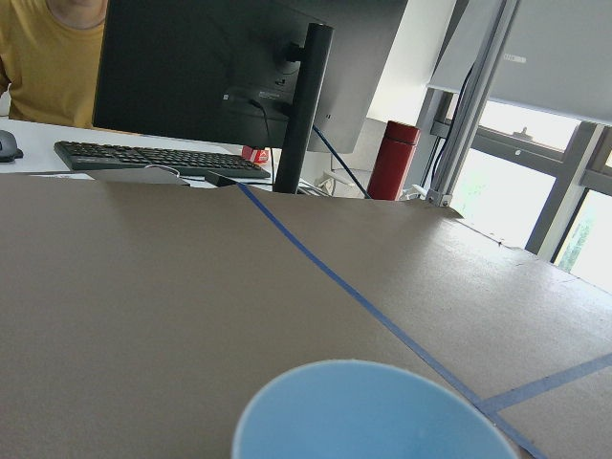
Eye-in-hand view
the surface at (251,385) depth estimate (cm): 25.2
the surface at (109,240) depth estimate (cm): 37.1
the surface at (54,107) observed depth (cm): 112.0
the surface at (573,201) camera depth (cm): 199.6
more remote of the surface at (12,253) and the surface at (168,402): surface at (12,253)
